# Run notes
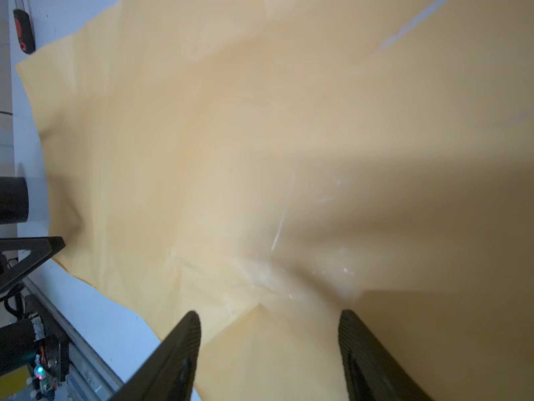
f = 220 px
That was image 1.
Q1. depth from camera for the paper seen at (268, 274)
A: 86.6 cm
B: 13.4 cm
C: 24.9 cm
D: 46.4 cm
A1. B

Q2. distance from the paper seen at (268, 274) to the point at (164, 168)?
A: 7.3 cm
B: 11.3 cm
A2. B

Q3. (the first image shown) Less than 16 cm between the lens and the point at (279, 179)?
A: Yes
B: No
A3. A

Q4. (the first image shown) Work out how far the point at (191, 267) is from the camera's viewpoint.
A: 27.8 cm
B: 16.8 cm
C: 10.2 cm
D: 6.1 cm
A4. B

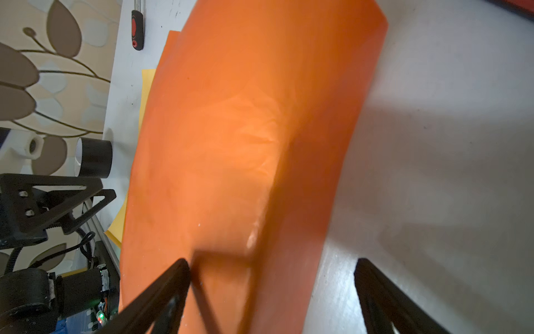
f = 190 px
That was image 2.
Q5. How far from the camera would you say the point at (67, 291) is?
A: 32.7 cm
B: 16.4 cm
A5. A

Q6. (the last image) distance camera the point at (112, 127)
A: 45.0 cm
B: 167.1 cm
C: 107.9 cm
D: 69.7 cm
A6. A

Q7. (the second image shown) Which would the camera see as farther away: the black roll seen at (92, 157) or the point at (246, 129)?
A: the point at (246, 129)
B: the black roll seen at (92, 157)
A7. B

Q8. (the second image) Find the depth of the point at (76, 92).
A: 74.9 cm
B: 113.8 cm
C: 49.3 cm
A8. C

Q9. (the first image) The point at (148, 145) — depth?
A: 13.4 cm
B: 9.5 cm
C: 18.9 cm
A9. C

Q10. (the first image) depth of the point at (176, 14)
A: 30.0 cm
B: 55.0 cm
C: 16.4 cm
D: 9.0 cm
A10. C

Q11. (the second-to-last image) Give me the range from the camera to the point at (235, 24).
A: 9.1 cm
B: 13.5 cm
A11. B

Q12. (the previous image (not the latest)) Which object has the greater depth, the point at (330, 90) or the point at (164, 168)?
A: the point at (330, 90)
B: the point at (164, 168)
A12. B

